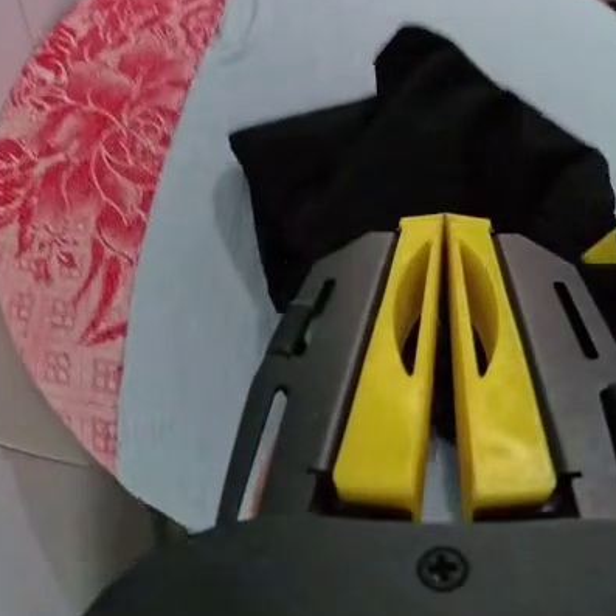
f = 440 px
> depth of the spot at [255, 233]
Around 48.8 cm.
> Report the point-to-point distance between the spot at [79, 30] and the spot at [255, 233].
Around 54.6 cm.
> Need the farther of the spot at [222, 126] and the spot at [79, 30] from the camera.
The spot at [79, 30].
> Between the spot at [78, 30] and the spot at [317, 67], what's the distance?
Around 44.8 cm.
